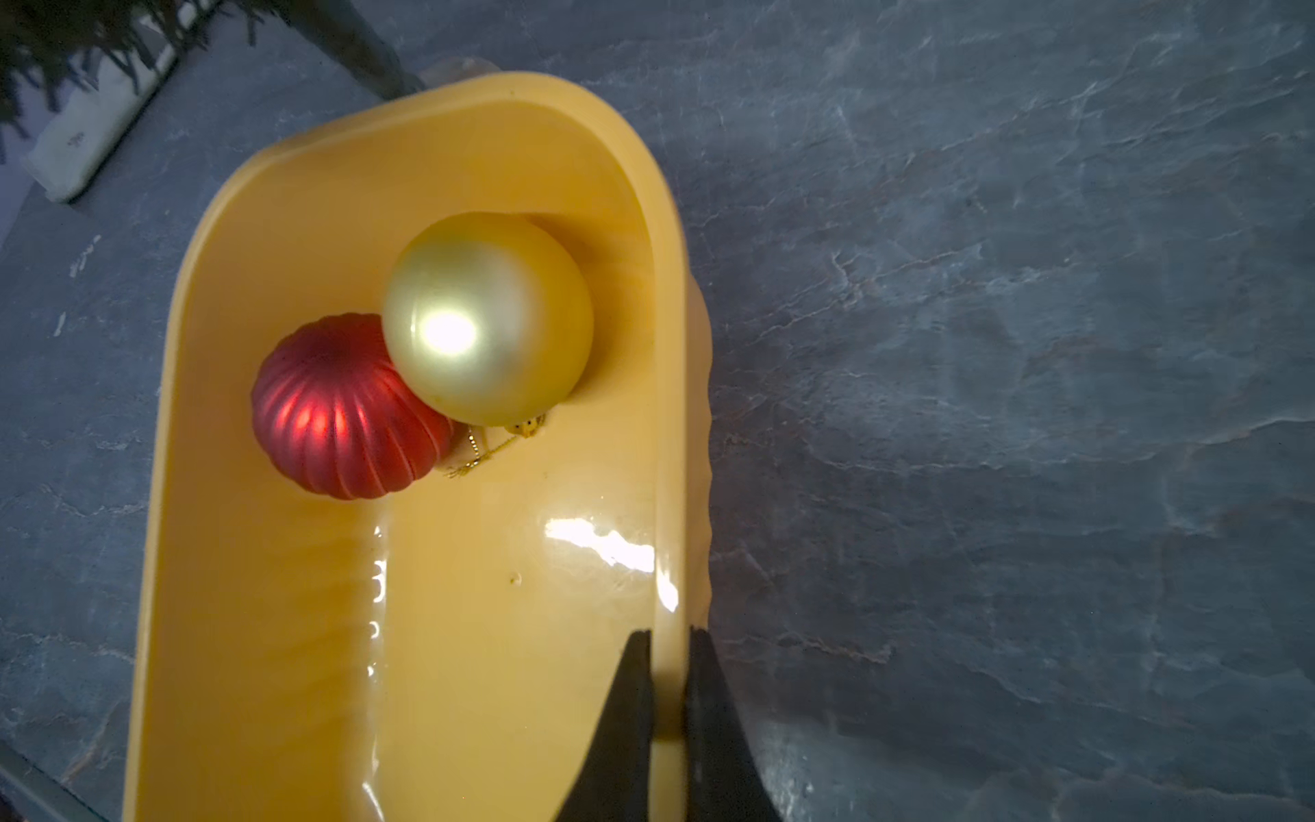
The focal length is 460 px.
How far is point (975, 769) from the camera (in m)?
0.13
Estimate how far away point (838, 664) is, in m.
0.15
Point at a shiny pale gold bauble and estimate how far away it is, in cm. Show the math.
Position in the image: (486, 303)
Edge pixels: (383, 319), (592, 319)
Size in the image = 592 − 383 = 209 px
Real size ≈ 5.8 cm
Depth = focal length × real size / size in the image = 460 × 5.8 / 209 = 12.8 cm
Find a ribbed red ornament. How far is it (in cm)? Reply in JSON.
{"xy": [349, 435], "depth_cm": 13.8}
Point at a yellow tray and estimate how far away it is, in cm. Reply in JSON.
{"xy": [381, 652], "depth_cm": 17.8}
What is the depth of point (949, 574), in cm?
14.5
